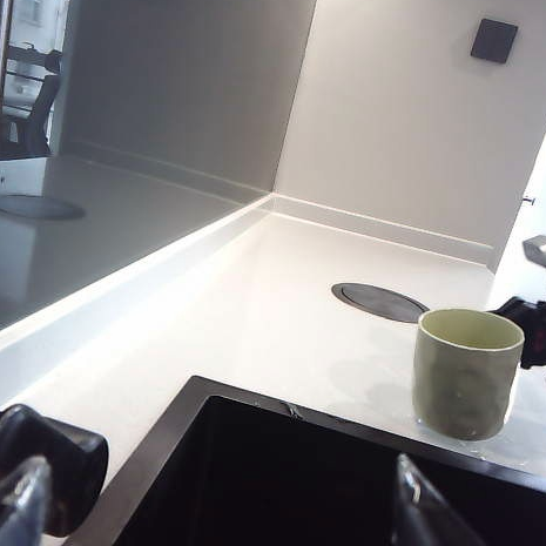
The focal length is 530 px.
(1) Does the mug appear on the right-hand side relative to the gripper? (Y/N)
Solution: Y
(2) From the fingertips, how far forward (along the gripper axis) is the mug (centimetres)? Just the number.
Solution: 28.6
